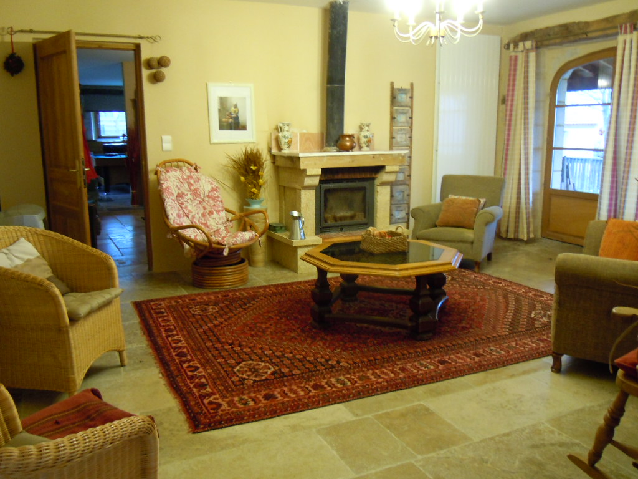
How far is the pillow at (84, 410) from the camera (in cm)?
168.0
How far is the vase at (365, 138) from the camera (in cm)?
583.2
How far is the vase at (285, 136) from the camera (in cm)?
553.6
